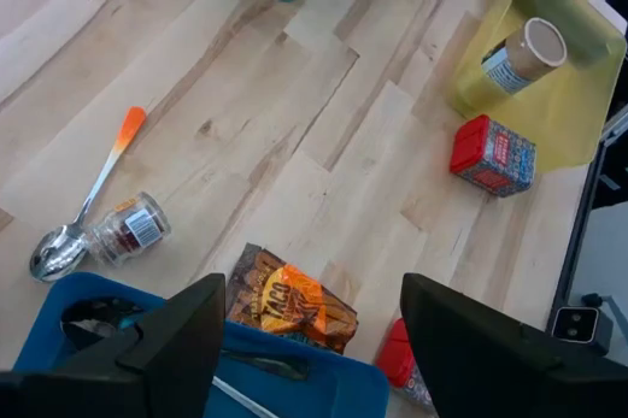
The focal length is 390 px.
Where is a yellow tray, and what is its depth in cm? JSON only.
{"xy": [556, 112], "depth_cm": 55.0}
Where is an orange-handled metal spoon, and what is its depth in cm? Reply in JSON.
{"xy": [59, 251], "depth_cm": 28.7}
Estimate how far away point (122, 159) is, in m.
0.342
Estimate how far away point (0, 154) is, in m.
0.311
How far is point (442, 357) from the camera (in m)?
0.086
